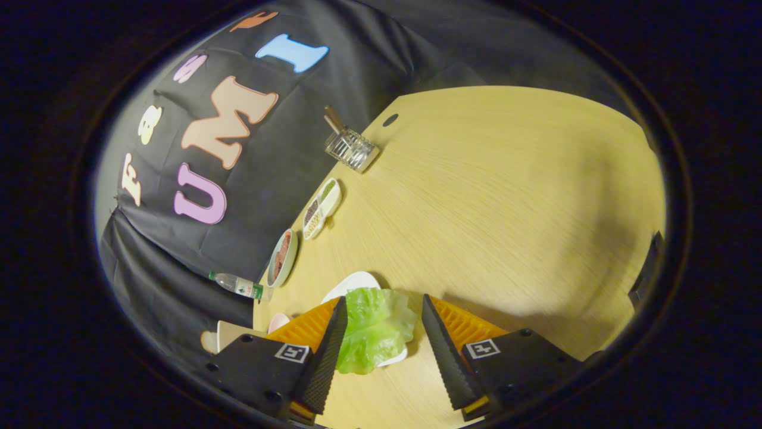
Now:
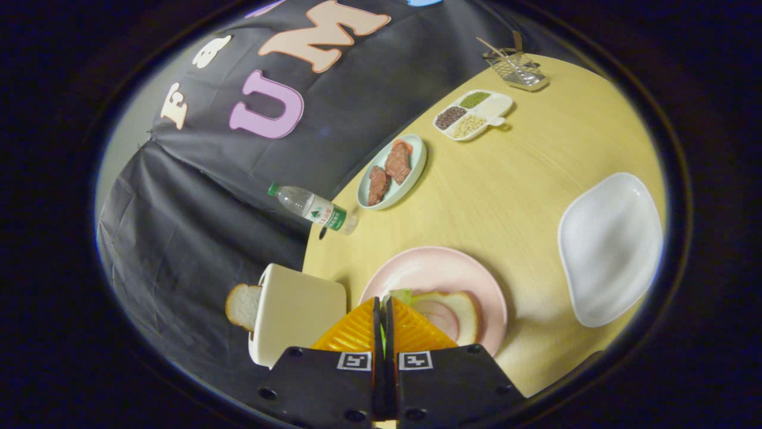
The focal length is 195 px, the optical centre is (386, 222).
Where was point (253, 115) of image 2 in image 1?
[190, 204]
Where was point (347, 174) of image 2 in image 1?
[270, 249]
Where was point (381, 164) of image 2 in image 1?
[278, 252]
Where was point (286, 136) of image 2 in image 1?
[218, 222]
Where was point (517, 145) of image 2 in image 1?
[330, 243]
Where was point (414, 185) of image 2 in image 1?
[290, 272]
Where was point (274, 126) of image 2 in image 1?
[208, 213]
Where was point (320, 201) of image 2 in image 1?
[243, 281]
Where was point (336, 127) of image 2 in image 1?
[252, 214]
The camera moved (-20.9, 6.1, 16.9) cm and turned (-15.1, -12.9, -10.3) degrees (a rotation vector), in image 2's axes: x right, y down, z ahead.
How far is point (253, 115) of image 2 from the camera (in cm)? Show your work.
In image 1: (190, 204)
Lens distortion: too large to triangulate
Depth by eye ≈ 51.3 cm
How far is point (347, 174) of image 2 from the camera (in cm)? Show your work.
In image 1: (270, 249)
Lens distortion: too large to triangulate
Depth by eye ≈ 77.3 cm
